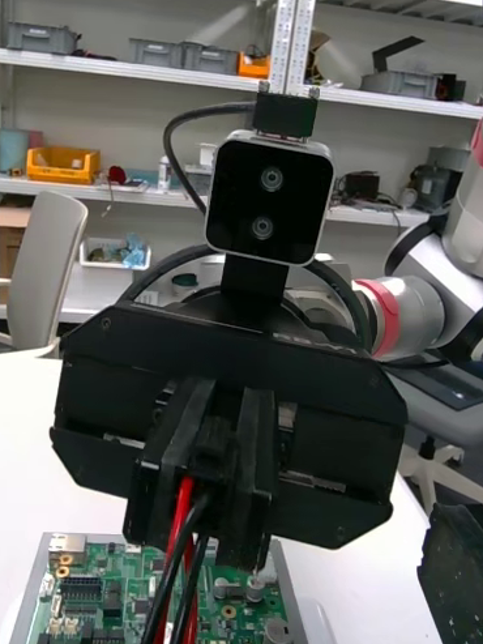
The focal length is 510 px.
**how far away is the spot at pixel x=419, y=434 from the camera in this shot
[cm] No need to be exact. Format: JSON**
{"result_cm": 187}

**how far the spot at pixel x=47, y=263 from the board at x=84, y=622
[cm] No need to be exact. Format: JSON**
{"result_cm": 99}

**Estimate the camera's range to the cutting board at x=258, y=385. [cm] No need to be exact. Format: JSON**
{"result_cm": null}

